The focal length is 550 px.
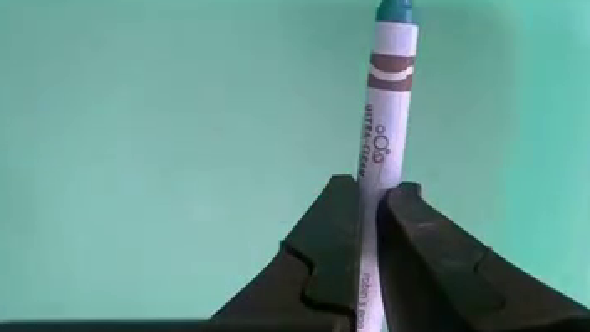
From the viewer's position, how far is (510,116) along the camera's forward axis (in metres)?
0.20

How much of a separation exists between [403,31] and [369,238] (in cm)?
3.8

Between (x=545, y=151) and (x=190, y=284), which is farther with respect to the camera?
(x=190, y=284)

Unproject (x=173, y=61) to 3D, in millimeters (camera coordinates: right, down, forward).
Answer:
(-44, -39, 201)

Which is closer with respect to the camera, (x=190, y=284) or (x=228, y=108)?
(x=228, y=108)

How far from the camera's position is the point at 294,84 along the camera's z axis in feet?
0.66

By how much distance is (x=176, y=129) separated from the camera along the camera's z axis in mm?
210

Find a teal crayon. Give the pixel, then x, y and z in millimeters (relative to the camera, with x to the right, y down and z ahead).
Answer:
[379, 138], at (16, -5, 99)

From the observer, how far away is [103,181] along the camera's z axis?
220mm

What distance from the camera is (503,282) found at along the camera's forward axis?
0.218ft

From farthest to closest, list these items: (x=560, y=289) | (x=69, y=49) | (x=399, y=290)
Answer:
(x=560, y=289) > (x=69, y=49) > (x=399, y=290)

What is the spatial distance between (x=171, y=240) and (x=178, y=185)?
0.081 ft

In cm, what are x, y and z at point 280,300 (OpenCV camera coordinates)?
(-0.1, 1.5, 6.3)

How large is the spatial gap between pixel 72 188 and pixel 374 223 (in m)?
0.16

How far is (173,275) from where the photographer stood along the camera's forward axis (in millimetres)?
232

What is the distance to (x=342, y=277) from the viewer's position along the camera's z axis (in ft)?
0.22

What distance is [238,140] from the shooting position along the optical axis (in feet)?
0.69
